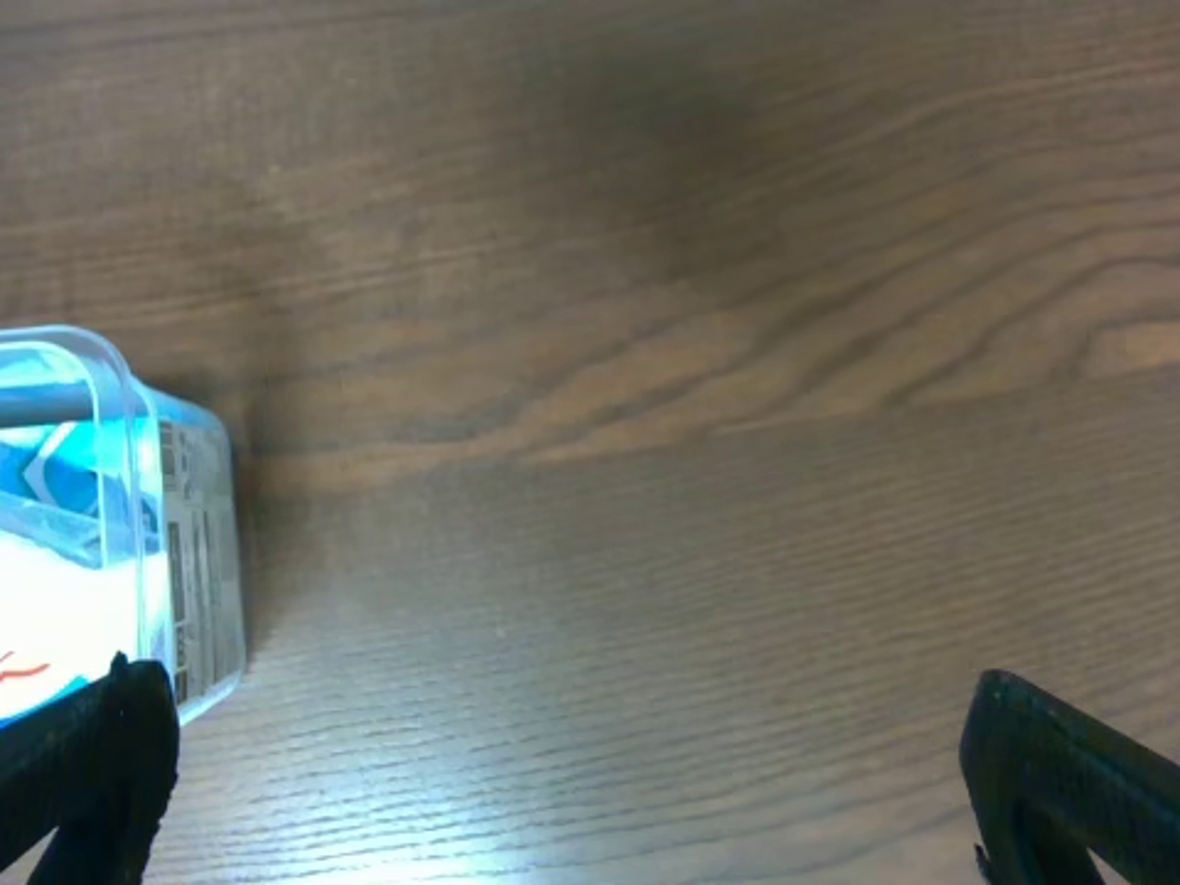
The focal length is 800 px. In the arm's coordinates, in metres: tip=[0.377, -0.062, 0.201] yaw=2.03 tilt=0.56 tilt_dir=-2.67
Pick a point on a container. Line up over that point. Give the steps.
Container: at (15, 409)
Going straight down, the gripper lands at: (573, 602)
Error right in the image ≈ -0.189 m
Error up in the image ≈ 0.066 m
Image right, in the arm's axes = (cos(yaw), sin(yaw)) = (cos(2.03), sin(2.03)) = (-0.443, 0.896)
Image up, in the arm's axes = (-sin(yaw), cos(yaw)) = (-0.896, -0.443)
Move = error right · image right + error up · image up = -0.189 · (-0.443, 0.896) + 0.066 · (-0.896, -0.443) = (0.025, -0.199) m
Goal = tip + move = (0.377, -0.062) + (0.025, -0.199) = (0.402, -0.261) m
Distance to move = √(0.025² + (-0.199)²) = 0.201 m
Lined up already (within 0.02 m)? 0.201 ≥ 0.02, so no
